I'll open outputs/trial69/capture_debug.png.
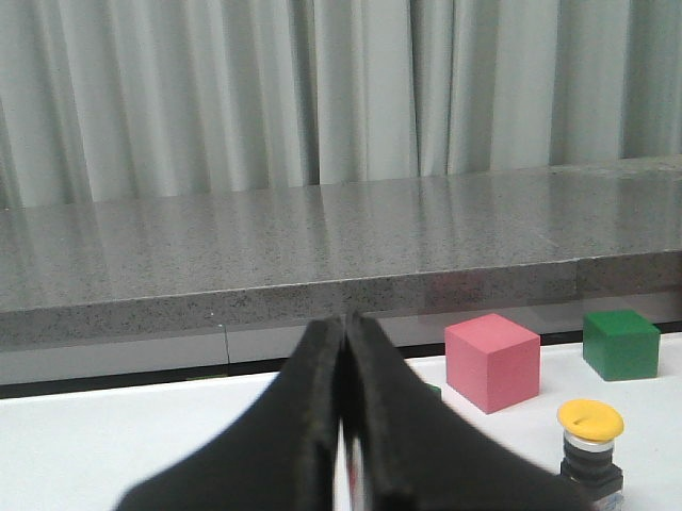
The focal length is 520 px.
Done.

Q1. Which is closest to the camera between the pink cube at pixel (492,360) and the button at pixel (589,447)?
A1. I'd say the button.

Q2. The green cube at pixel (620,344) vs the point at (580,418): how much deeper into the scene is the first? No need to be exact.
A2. The green cube at pixel (620,344) is 16 cm farther back.

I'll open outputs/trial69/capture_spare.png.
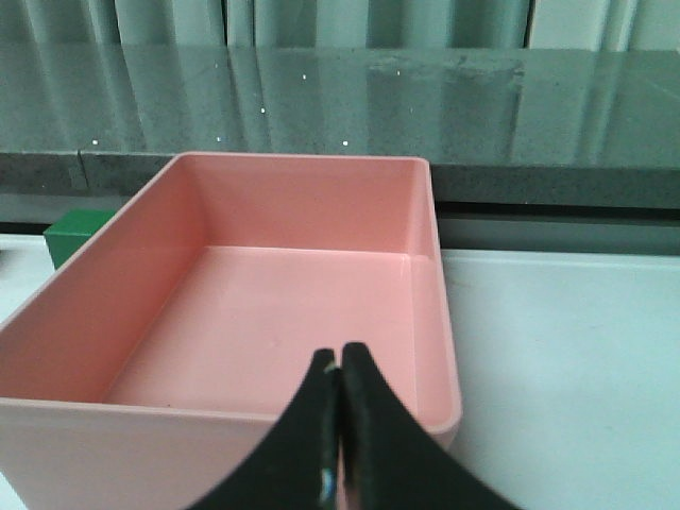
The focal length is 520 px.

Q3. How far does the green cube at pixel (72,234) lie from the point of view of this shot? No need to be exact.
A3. That's 48 cm.

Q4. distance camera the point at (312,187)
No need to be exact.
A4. The depth is 51 cm.

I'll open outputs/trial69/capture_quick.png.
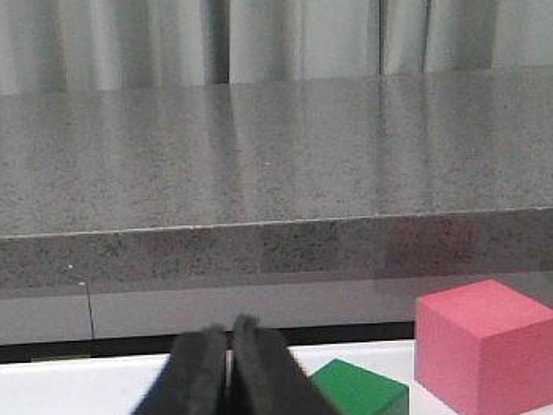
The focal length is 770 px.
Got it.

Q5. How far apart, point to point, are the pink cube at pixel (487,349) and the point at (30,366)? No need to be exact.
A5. The distance is about 31 cm.

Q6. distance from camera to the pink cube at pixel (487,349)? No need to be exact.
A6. About 45 cm from the camera.

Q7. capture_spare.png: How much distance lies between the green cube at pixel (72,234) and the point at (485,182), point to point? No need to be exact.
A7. Best guess: 39 cm.

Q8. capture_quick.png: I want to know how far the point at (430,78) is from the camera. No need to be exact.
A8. It's 108 cm away.

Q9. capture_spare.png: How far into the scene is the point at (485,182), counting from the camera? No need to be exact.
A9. Roughly 50 cm.

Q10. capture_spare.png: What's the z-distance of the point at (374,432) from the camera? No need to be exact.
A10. Approximately 8 cm.

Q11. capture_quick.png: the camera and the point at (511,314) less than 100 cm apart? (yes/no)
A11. Yes.

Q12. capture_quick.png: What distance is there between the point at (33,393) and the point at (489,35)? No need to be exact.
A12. The distance is about 91 cm.

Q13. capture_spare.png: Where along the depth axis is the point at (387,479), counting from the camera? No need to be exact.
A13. Its depth is about 7 cm.

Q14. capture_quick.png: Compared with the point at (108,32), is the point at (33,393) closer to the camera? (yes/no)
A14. Yes.

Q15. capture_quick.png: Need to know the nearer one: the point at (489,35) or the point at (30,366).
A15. The nearer one is the point at (30,366).

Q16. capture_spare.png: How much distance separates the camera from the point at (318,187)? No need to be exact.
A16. I'd say 51 cm.

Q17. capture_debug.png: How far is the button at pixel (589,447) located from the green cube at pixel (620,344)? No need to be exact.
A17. That's roughly 20 cm.

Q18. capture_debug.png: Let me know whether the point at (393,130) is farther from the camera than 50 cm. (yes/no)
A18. Yes.

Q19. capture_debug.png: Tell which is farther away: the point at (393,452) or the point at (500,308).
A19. The point at (500,308) is deeper.

